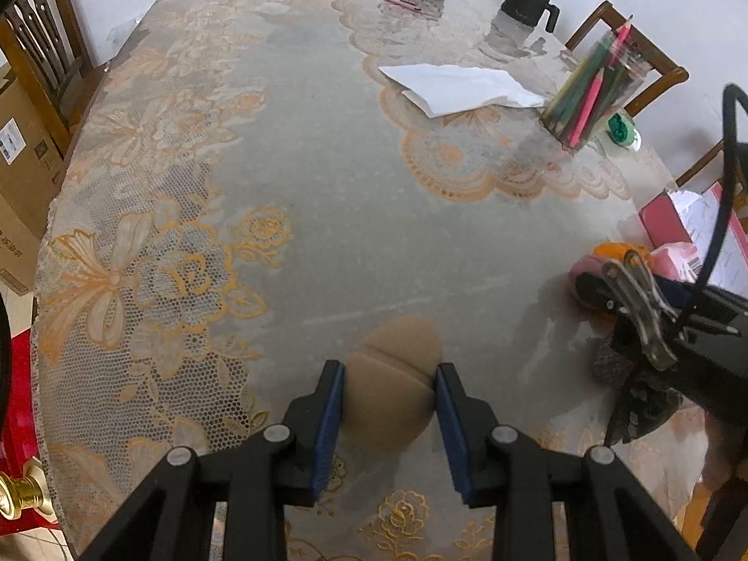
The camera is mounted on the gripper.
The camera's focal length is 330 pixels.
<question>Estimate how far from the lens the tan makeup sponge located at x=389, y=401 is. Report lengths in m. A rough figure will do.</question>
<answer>0.11</answer>
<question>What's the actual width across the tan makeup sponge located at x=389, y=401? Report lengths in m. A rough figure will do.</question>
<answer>0.03</answer>
